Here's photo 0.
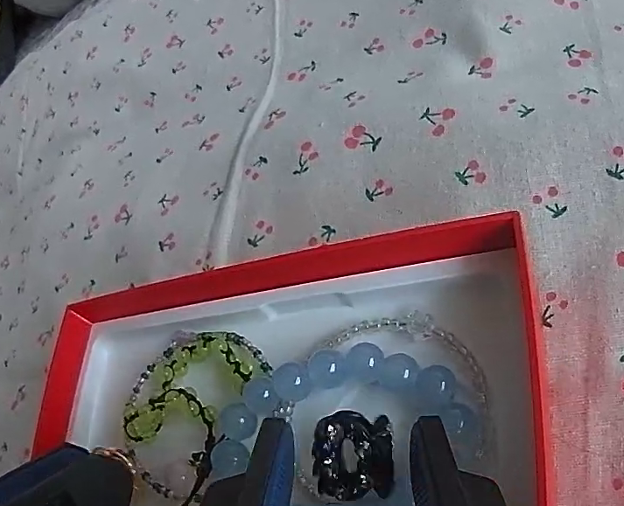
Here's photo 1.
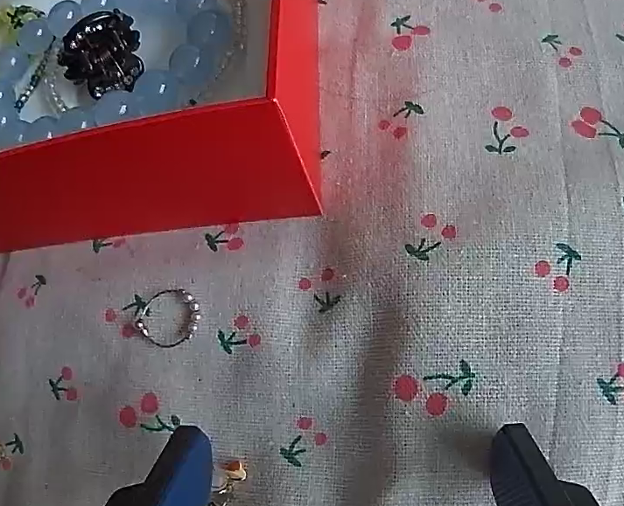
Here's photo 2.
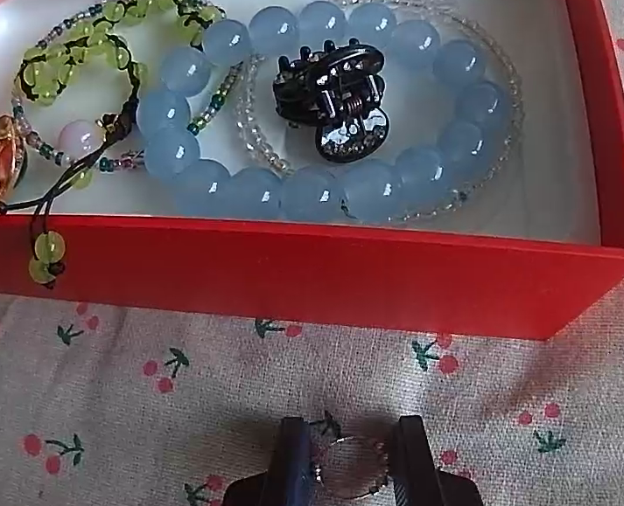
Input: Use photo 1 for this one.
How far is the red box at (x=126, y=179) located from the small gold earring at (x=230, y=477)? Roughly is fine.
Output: 8 cm.
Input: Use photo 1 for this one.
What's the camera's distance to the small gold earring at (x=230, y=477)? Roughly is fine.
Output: 13 cm.
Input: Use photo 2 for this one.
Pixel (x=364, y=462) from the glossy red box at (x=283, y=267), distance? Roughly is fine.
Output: 5 cm.
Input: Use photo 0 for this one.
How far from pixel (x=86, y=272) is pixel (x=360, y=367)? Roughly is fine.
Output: 22 cm.
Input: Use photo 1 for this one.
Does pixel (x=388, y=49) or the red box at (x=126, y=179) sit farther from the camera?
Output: Pixel (x=388, y=49).
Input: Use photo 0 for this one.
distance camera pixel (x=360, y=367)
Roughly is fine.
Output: 15 cm.
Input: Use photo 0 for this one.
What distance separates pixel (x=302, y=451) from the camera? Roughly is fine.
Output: 15 cm.
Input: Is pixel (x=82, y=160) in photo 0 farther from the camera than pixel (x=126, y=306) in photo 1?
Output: Yes.
